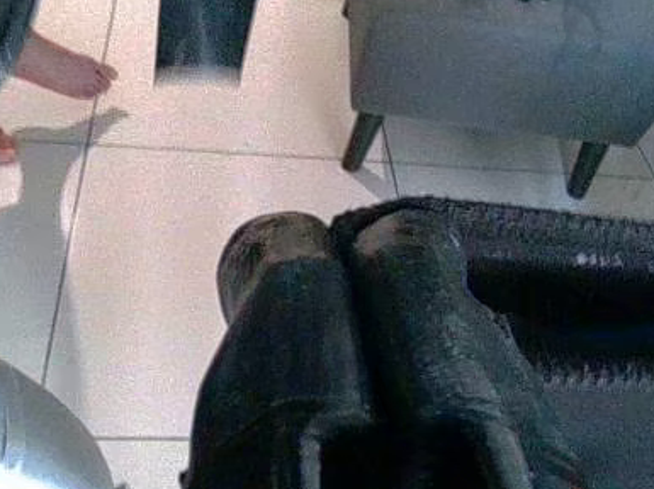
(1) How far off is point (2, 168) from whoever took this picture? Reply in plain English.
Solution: The z-distance from the camera to point (2, 168) is 102.5 cm.
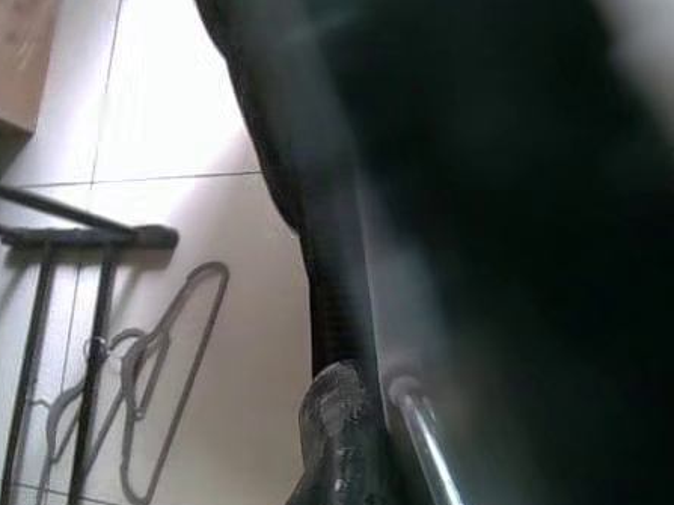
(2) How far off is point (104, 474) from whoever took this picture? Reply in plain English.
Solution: The z-distance from the camera to point (104, 474) is 92.3 cm.
